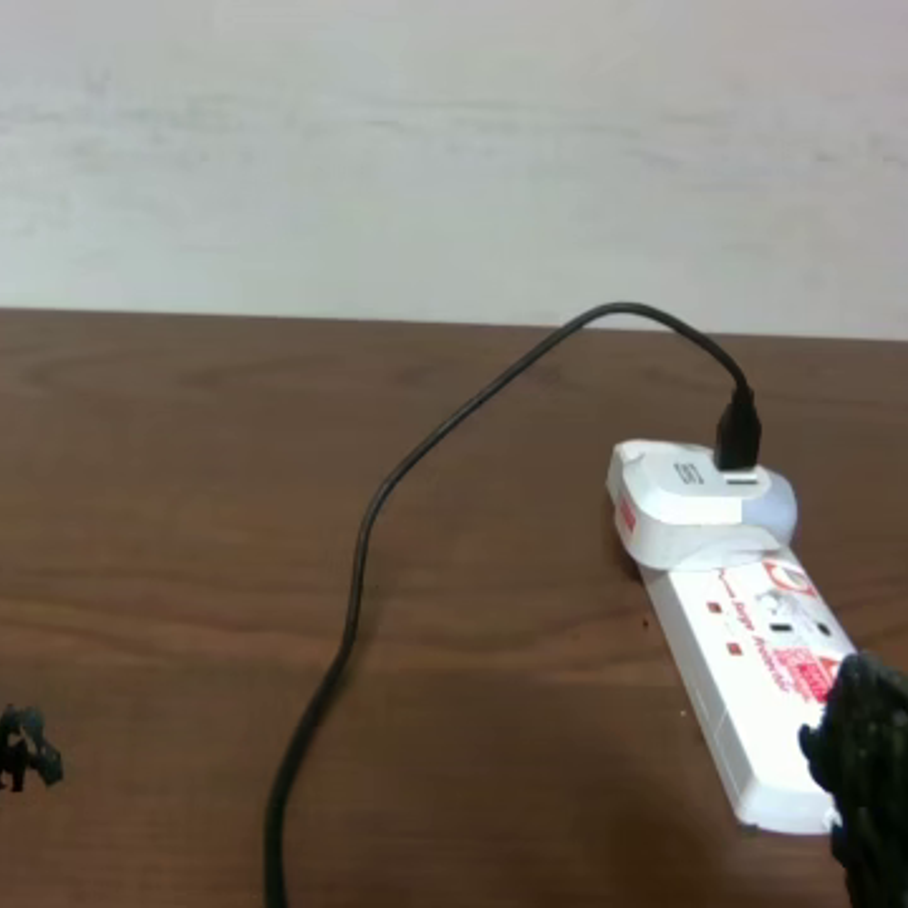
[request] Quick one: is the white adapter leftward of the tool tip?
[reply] no
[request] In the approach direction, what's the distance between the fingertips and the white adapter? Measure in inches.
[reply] 7.0
